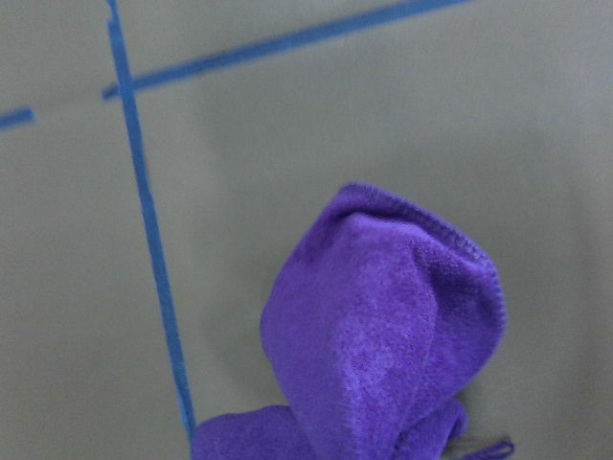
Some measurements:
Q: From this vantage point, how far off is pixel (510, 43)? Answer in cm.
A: 26.1 cm
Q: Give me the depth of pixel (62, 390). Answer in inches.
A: 12.2 in
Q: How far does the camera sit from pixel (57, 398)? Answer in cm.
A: 31.0 cm
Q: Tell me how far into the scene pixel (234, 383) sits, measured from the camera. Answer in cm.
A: 29.0 cm
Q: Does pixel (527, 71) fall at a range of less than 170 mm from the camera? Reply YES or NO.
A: NO
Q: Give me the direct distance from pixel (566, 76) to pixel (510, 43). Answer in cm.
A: 3.8 cm
